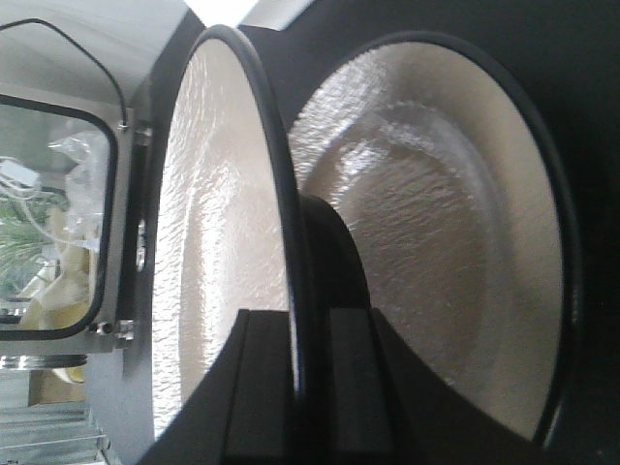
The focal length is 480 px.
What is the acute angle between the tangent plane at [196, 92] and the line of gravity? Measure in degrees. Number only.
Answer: 63
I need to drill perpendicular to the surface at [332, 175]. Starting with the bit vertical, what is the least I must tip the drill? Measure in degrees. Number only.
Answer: 16
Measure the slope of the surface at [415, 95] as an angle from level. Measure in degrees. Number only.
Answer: 29
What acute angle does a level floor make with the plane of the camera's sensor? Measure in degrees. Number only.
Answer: 57
